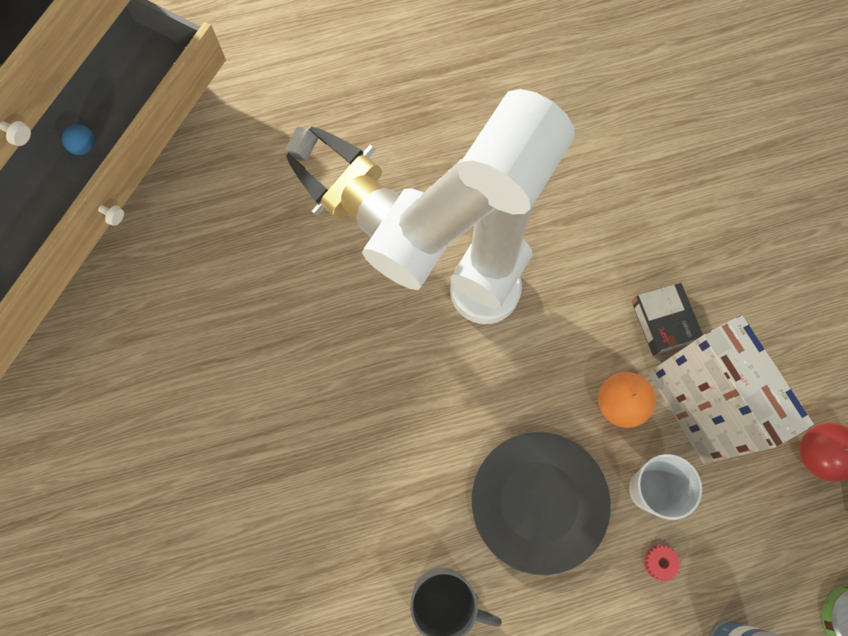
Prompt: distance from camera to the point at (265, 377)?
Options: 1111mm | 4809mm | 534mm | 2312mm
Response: 1111mm

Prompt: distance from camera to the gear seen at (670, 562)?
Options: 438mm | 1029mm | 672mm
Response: 1029mm

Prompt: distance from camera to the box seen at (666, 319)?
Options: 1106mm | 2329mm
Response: 1106mm

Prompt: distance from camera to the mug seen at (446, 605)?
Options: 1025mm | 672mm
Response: 1025mm

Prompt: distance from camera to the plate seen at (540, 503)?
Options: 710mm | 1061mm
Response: 1061mm

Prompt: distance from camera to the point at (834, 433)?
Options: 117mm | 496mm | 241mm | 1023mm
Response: 1023mm

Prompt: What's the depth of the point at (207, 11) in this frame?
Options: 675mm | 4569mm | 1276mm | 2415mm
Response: 1276mm

